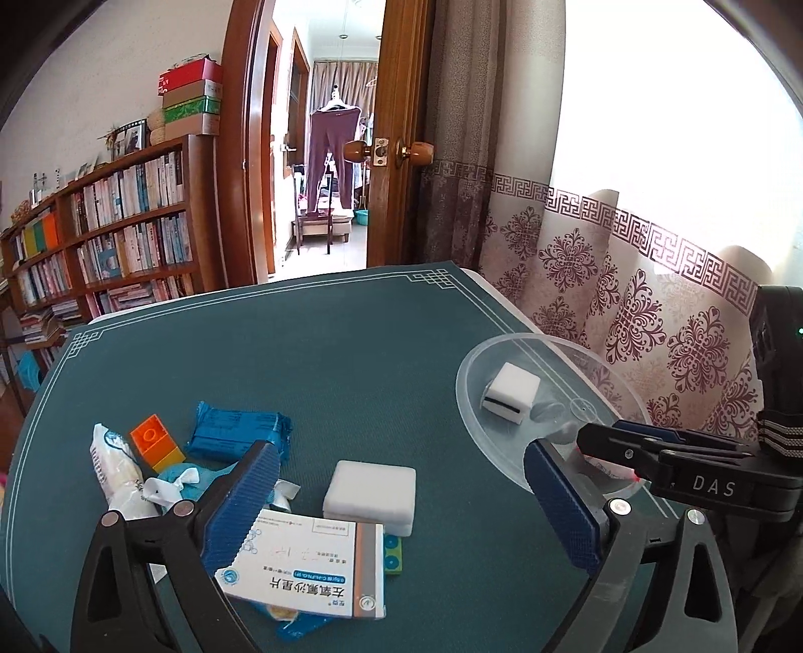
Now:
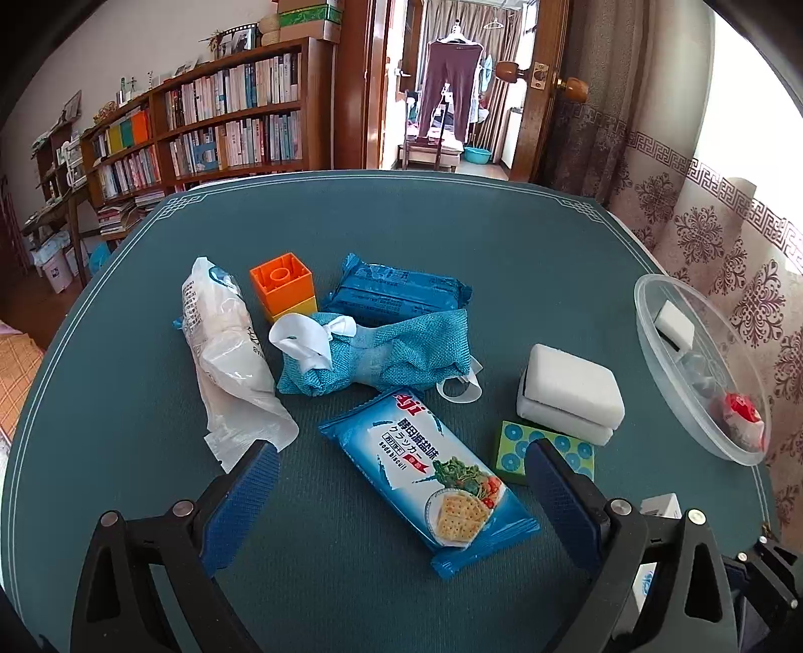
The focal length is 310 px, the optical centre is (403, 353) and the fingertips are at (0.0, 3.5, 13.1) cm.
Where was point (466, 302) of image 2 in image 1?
[289, 431]
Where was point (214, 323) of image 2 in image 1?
[114, 481]
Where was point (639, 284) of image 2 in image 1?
[465, 361]
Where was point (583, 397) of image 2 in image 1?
[370, 506]
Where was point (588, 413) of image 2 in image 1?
[378, 517]
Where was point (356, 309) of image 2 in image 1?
[206, 453]
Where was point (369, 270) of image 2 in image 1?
[213, 417]
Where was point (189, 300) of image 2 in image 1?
[96, 462]
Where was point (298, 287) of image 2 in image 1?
[163, 444]
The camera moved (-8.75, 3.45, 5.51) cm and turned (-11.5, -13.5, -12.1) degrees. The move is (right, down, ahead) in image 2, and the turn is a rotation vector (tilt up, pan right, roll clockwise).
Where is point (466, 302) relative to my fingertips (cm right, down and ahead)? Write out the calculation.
Same point in image 1: (289, 431)
Lens distortion: too large to triangulate
Depth by eye ≈ 21.8 cm
Right of the camera = (x − centre x) × depth / focal length = (466 − 403) × 21.8 / 310 = 4.4 cm
Down from the camera = (y − centre y) × depth / focal length = (302 − 353) × 21.8 / 310 = -3.6 cm
Offset = (right, down, depth) − fingertips = (4.4, -3.6, 21.8) − (0.0, 3.5, 13.1) = (4.4, -7.1, 8.7) cm
Is that point where the fingertips would close? no
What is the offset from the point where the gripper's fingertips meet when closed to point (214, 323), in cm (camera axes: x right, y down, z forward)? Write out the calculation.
Same point in image 1: (114, 481)
Lens distortion: too large to triangulate
Depth by eye ≈ 14.5 cm
Right of the camera ≈ -10.3 cm
Down from the camera ≈ -1.6 cm
Offset = (right, down, depth) − fingertips = (-10.3, -1.6, 14.5) − (0.0, 3.5, 13.1) = (-10.3, -5.1, 1.4) cm
Is that point where the fingertips would close? no
